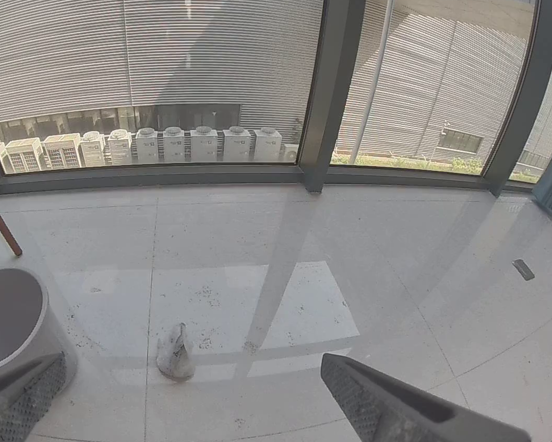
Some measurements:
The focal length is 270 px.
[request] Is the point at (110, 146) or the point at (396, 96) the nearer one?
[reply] The point at (110, 146)
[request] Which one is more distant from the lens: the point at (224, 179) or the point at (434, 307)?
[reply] The point at (224, 179)
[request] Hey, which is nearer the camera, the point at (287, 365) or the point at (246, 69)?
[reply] The point at (287, 365)
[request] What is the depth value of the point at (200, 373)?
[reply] 0.542 metres
